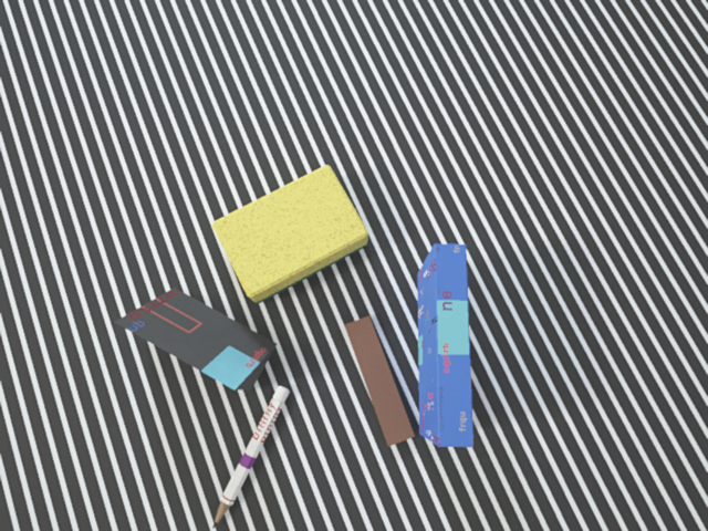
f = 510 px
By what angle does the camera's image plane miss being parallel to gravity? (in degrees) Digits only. 76
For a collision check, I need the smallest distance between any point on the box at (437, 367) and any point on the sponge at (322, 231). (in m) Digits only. 0.045
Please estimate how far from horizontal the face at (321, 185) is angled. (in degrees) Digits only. 0
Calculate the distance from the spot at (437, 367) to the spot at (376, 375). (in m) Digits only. 0.085
